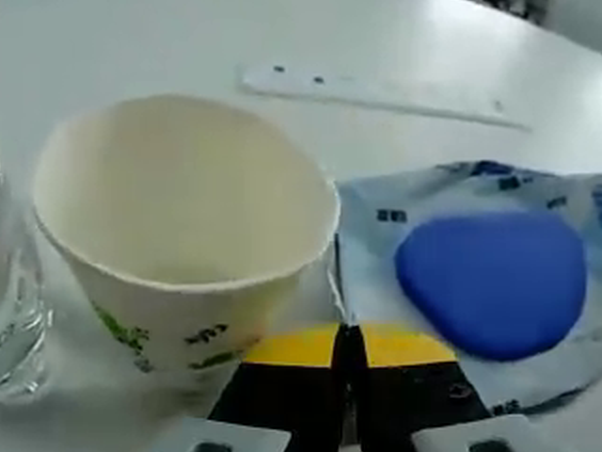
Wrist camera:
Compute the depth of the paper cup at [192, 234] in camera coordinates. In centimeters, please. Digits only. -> 12.8
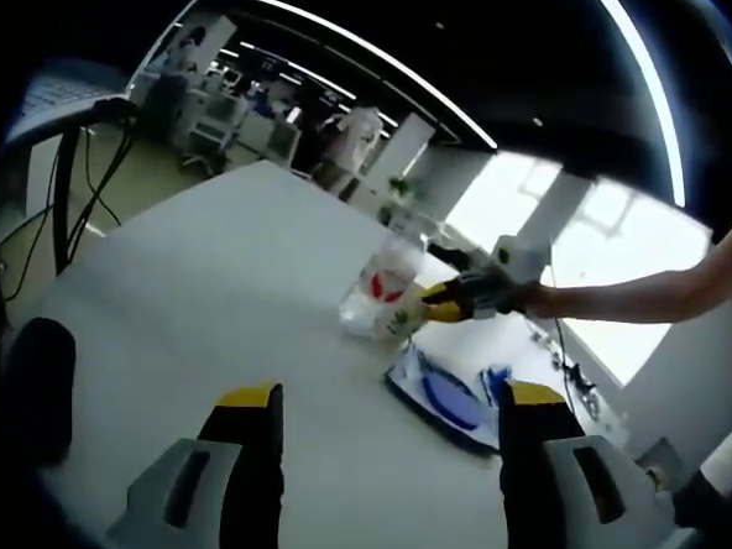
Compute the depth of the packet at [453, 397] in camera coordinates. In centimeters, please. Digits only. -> 31.3
